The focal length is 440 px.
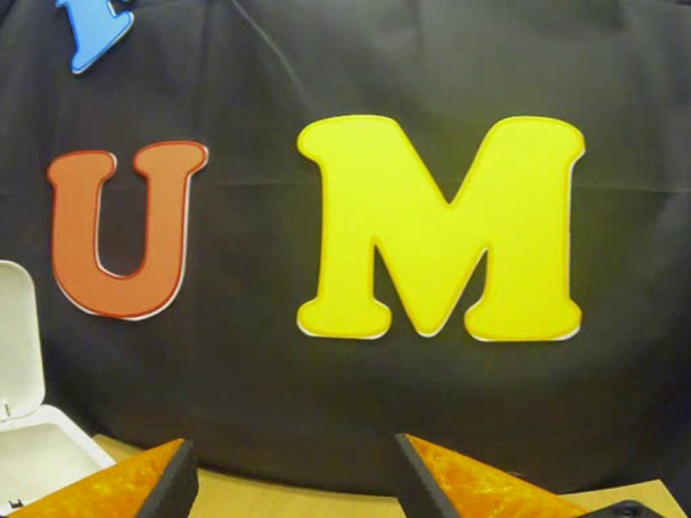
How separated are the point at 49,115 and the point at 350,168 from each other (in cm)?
53.1

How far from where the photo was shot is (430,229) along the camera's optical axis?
0.508 metres

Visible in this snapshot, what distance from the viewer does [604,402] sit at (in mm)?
481

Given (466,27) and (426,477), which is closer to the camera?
(426,477)

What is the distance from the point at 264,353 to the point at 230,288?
0.110 metres

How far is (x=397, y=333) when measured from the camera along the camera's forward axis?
51.8cm

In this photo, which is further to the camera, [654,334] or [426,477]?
[654,334]

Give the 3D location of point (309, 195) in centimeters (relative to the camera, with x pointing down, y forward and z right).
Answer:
(-9.3, 53.2, -4.5)

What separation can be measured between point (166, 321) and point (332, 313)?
241mm

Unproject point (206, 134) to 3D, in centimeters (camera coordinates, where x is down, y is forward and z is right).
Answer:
(-20.0, 54.5, -19.3)

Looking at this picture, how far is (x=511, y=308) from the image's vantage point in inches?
19.47

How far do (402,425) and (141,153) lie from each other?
0.574 m

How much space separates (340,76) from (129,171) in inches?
13.58

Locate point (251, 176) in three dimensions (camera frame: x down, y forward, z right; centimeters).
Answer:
(-12.5, 54.1, -12.4)

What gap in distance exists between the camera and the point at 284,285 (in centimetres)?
53.9

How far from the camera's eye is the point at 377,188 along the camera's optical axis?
1.694 feet

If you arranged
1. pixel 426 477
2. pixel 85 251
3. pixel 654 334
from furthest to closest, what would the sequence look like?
1. pixel 85 251
2. pixel 654 334
3. pixel 426 477

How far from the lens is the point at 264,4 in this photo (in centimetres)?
53.7

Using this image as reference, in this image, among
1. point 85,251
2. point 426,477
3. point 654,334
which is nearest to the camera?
point 426,477

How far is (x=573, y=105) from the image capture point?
0.487m

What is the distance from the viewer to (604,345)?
47.8cm

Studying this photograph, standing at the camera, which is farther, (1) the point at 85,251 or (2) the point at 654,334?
(1) the point at 85,251

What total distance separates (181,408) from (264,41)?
641 millimetres
